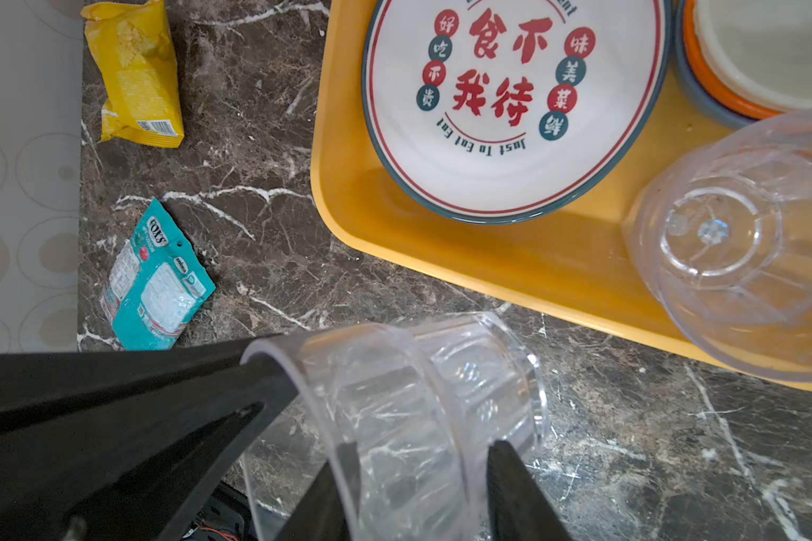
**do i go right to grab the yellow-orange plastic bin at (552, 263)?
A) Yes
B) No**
A) Yes

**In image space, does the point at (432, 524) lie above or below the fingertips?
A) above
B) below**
B) below

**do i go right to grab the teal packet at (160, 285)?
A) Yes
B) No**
B) No

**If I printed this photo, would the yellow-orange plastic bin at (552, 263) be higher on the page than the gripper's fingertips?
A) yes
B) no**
A) yes

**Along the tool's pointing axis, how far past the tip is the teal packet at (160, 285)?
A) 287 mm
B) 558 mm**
A) 287 mm

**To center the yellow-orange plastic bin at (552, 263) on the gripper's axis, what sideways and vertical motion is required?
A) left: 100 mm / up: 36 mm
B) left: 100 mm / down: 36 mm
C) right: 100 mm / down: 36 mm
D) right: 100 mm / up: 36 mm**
C) right: 100 mm / down: 36 mm

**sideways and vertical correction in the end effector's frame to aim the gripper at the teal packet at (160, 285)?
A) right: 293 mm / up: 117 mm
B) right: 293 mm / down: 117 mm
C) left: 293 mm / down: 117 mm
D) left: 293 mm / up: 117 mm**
C) left: 293 mm / down: 117 mm

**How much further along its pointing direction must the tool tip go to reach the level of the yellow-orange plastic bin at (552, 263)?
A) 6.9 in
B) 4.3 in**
A) 6.9 in

